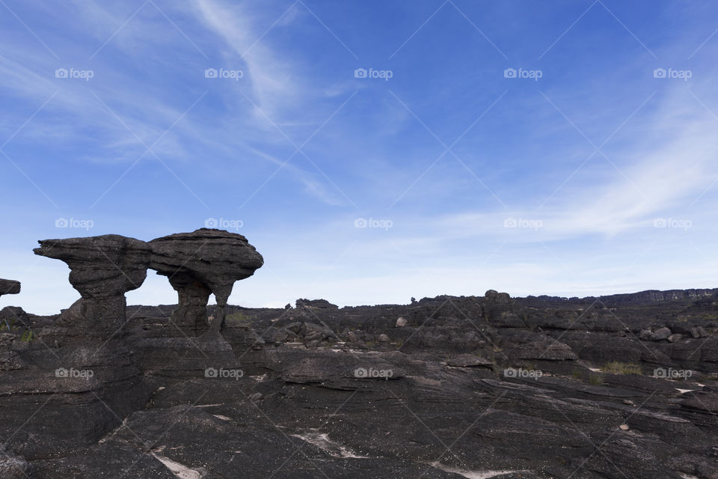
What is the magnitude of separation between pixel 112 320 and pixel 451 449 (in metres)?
15.6

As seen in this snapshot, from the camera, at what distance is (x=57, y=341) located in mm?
22094

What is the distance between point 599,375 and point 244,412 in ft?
59.2

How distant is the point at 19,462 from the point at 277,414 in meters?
8.19

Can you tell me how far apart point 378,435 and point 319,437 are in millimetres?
2013

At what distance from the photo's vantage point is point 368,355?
81.0ft

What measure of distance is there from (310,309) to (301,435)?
55.7 meters

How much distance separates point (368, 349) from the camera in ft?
108

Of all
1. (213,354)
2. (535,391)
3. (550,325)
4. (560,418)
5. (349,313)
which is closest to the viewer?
(560,418)

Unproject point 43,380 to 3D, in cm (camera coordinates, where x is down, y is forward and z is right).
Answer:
(486, 1404, -1086)

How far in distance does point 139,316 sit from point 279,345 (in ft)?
49.5

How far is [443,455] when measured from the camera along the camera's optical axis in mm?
12102

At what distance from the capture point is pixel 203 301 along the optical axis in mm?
26234

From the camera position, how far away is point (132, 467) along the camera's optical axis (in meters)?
10.0

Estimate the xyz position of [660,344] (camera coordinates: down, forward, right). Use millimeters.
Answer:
(7538, 29234, 21647)

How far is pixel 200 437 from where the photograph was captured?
12.5 metres

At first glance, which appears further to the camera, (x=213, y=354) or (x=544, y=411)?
(x=213, y=354)

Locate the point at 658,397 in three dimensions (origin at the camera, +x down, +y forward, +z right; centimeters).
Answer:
(686, 1777, 1306)

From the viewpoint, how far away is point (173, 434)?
12695 millimetres

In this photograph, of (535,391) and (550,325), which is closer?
(535,391)

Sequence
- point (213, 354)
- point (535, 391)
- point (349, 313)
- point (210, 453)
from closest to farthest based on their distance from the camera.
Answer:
point (210, 453)
point (535, 391)
point (213, 354)
point (349, 313)

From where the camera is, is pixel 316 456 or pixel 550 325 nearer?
pixel 316 456

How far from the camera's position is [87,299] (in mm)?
18359
